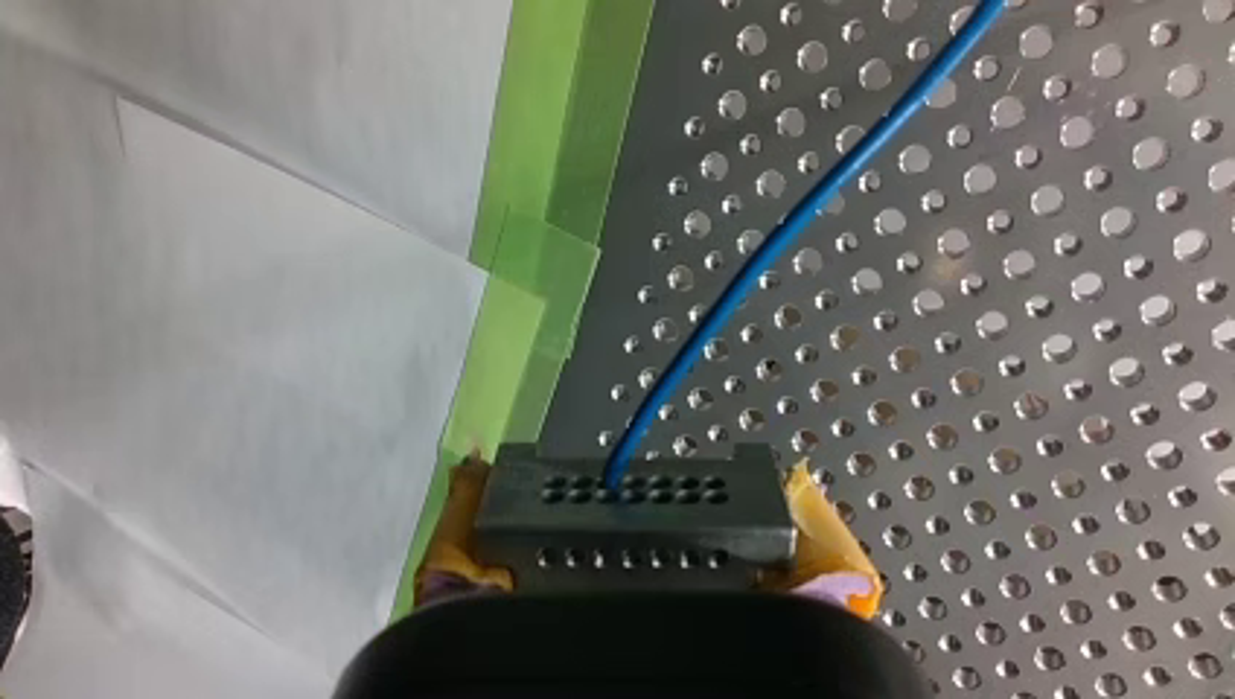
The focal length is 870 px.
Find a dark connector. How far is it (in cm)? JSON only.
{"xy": [633, 505], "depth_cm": 12.0}
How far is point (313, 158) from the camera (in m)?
0.357
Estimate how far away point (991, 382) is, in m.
0.279
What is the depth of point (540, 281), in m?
0.329
